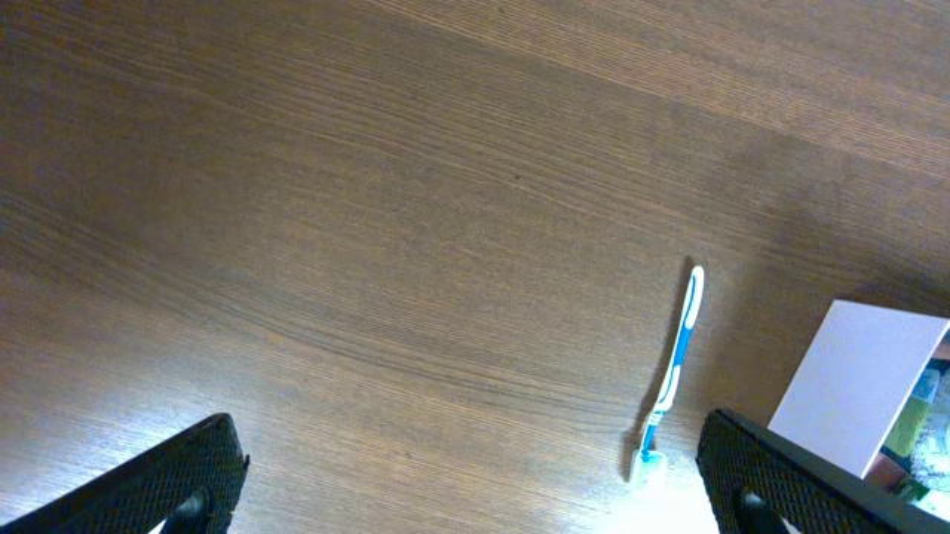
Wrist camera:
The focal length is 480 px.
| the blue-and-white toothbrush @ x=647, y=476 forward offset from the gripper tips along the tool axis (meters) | 0.206 |
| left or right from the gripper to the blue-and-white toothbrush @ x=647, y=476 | right |
